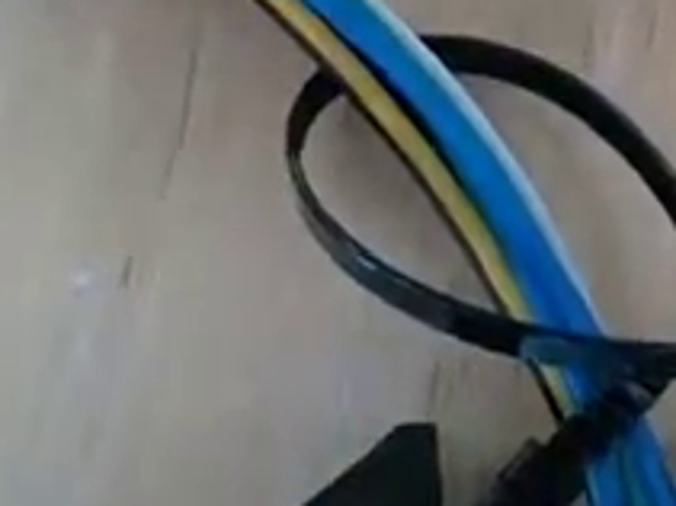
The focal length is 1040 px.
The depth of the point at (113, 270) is 11.1 cm.
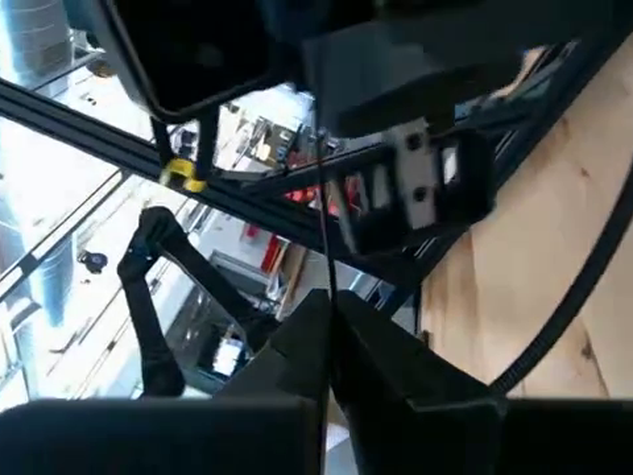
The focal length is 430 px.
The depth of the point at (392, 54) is 10.1 cm.
